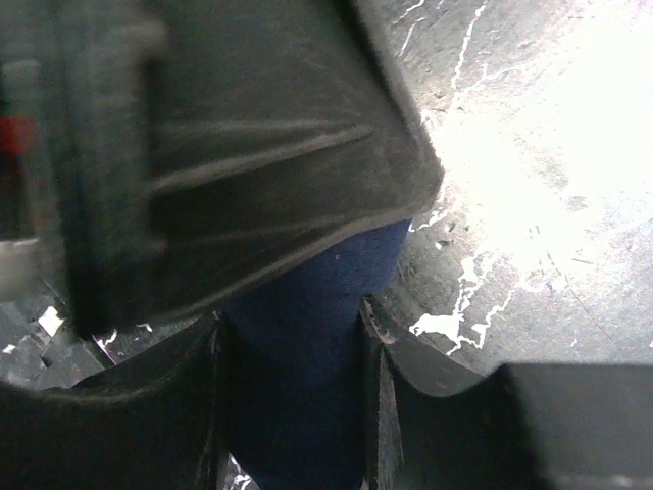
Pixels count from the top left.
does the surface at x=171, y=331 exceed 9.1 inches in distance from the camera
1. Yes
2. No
2
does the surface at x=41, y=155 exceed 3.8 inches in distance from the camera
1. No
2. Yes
1
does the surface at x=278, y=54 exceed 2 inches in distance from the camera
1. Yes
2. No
1
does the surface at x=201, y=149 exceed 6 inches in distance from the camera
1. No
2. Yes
1
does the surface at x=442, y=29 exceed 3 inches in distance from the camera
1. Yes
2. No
1
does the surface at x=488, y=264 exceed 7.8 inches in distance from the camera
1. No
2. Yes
1
